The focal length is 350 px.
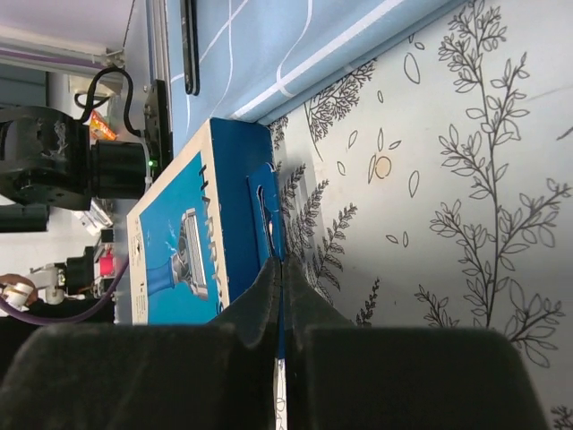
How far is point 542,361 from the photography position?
0.265ft

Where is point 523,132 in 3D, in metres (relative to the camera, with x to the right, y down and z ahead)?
(0.057, -0.021, 0.083)

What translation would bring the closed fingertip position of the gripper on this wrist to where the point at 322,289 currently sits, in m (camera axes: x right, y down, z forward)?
(0.017, 0.011, 0.000)

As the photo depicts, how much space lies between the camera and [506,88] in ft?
0.283

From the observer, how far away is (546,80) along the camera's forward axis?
7.9cm

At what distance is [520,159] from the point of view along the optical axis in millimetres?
84

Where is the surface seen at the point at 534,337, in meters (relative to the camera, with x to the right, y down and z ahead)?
(0.058, 0.028, 0.082)

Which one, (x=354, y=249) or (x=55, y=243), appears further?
(x=55, y=243)

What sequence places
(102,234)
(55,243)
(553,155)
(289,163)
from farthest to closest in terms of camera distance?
1. (55,243)
2. (102,234)
3. (289,163)
4. (553,155)

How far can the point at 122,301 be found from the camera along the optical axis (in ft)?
2.233

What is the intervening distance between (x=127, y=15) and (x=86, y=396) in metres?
0.673

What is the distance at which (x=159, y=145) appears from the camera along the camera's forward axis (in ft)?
1.228

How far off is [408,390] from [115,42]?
739 millimetres

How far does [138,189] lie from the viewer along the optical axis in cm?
37.2

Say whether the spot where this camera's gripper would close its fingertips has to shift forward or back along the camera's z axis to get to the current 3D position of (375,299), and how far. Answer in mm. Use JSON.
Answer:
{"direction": "back", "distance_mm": 25}

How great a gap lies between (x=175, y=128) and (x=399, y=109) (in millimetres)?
243

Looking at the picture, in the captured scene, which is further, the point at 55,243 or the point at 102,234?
the point at 55,243

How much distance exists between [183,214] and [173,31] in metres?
0.196

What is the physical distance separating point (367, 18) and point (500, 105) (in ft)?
0.145

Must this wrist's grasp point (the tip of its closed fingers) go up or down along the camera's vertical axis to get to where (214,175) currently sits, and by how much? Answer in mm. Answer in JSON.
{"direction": "up", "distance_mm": 39}

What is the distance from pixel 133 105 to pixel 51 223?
1806 mm

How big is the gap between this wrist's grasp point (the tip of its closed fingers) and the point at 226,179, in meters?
0.048

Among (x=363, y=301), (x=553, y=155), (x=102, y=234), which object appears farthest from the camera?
(x=102, y=234)

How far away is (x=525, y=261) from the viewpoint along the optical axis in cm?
8.4

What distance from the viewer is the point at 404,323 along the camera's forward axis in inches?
4.48

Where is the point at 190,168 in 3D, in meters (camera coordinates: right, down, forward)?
(-0.052, -0.027, 0.189)
